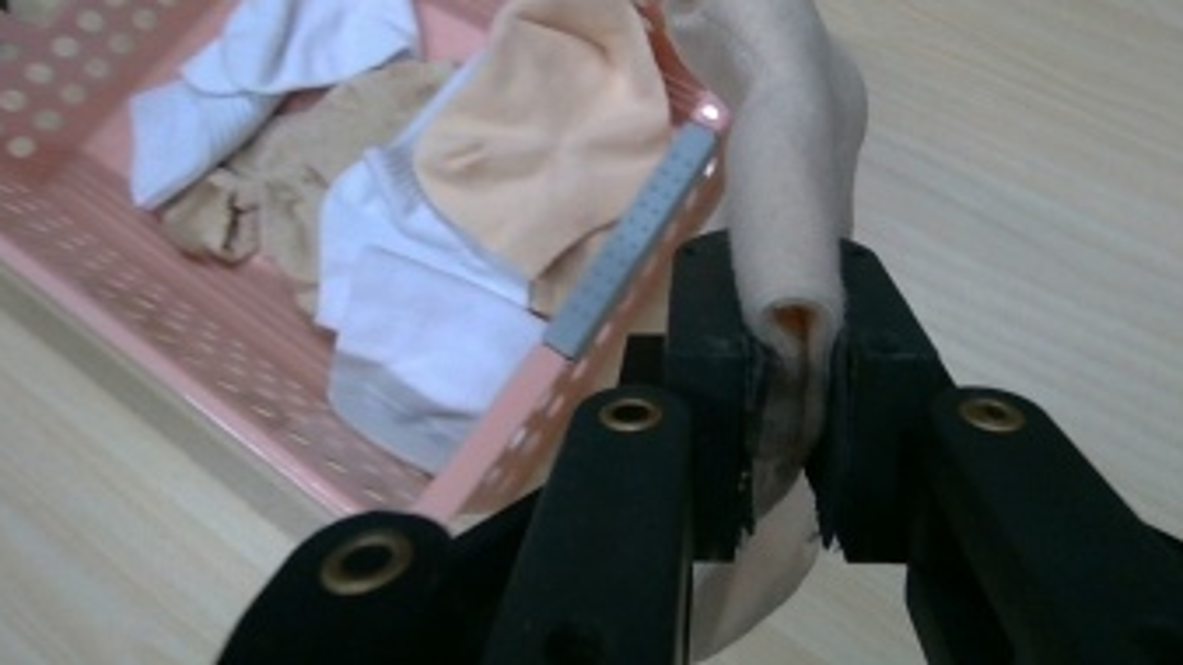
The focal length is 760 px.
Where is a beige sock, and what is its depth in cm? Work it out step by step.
Position in the image: (540, 148)
Edges: (465, 229), (638, 17)
Size in the image = sqrt((638 - 465)^2 + (229 - 17)^2) = 274 px
Actual size: about 10.4 cm
Depth = focal length * actual size / size in the image = 760 * 10.4 / 274 = 28.8 cm
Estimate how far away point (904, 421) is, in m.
0.08
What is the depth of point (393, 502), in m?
0.21
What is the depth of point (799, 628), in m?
0.25
